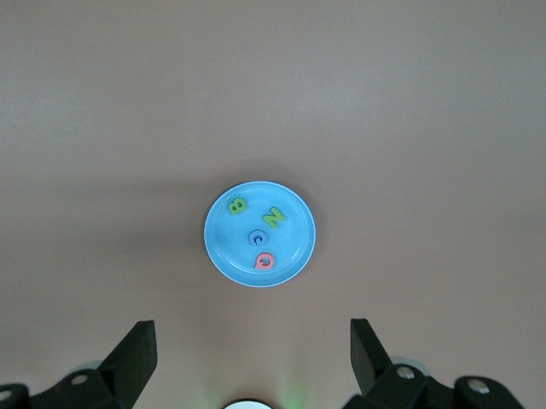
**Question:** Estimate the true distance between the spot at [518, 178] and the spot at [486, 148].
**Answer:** Around 8.5 cm.

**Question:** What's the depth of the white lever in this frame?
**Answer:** No white lever in view.

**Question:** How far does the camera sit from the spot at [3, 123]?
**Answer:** Around 56.1 cm.

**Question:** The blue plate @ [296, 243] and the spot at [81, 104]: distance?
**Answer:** Around 44.3 cm.

